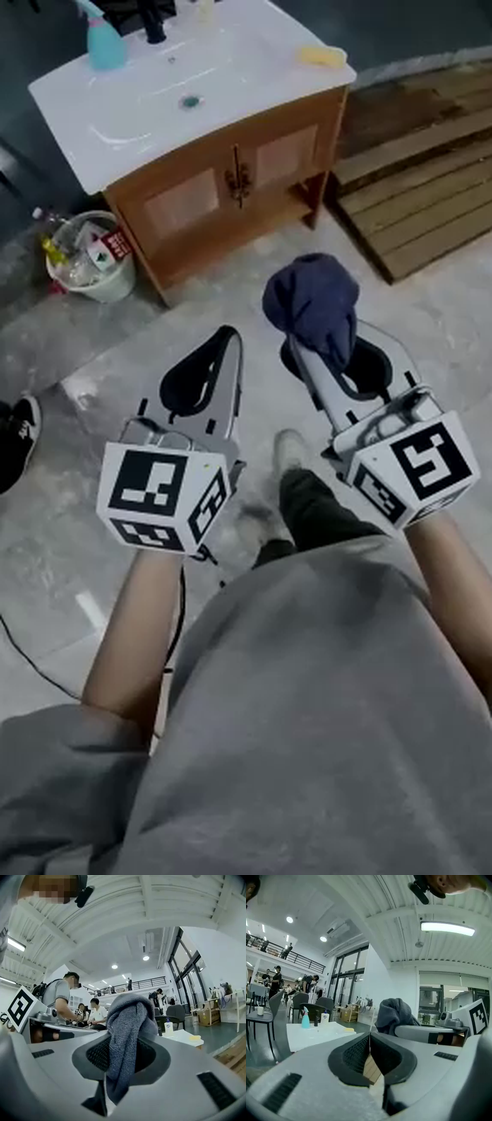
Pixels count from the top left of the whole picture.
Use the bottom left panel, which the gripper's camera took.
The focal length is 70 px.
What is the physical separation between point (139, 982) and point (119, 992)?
2.098 m

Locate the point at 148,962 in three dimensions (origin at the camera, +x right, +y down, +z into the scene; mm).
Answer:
(2316, -3196, 5973)

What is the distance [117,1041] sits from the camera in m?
0.081

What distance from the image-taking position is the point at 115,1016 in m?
0.098

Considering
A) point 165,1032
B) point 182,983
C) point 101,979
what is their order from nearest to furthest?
point 165,1032, point 182,983, point 101,979

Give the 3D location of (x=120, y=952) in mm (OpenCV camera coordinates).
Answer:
(-188, -3241, 4736)

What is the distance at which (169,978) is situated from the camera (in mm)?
5358

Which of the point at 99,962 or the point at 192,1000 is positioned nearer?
the point at 192,1000

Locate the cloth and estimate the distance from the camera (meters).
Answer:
(128, 1033), 0.082 meters

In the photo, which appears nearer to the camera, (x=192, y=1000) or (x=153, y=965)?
(x=192, y=1000)

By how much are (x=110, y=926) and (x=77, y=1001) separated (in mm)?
3912

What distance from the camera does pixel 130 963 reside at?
6.015 metres

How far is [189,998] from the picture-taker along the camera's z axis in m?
3.533

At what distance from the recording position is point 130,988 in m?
6.527

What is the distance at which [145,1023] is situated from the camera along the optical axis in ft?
0.329

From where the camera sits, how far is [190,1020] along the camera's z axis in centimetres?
219.5

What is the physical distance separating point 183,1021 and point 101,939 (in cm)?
259.9

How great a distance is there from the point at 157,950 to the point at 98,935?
5153mm
